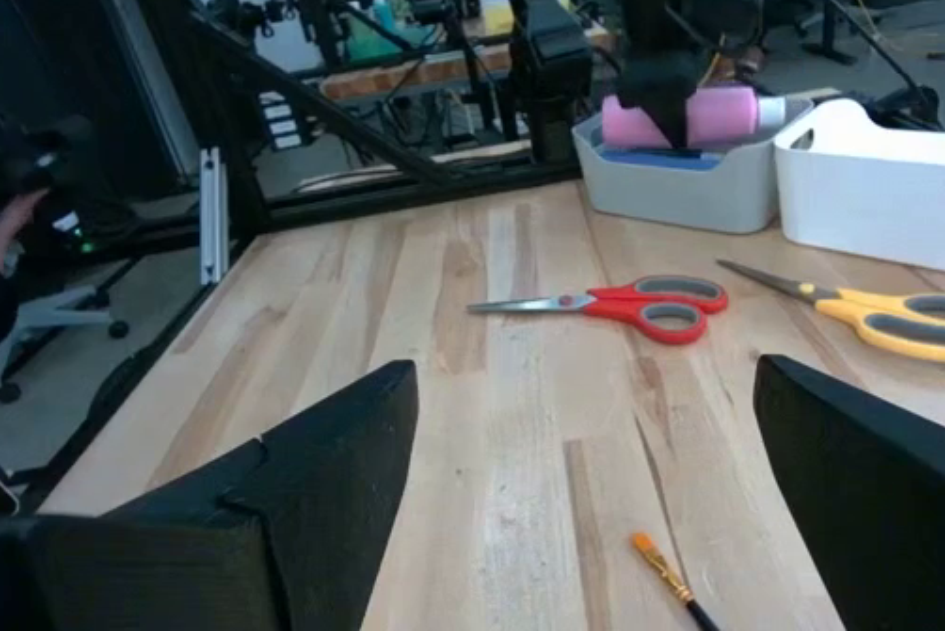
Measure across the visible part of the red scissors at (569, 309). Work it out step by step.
Real span ≈ 19.1 cm
Edge pixels: (469, 309), (721, 309)
Apparent span = 721 − 469 = 252 px
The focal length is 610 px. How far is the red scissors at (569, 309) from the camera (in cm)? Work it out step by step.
Distance = focal length × real span ÷ apparent span = 610 × 19.1 ÷ 252 = 46.2 cm
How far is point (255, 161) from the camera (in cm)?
75.4
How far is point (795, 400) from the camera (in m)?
0.094
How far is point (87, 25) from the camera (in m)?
3.271
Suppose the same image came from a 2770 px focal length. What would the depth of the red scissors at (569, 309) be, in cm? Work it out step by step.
Distance = focal length × real span ÷ apparent span = 2770 × 19.1 ÷ 252 = 209.9 cm
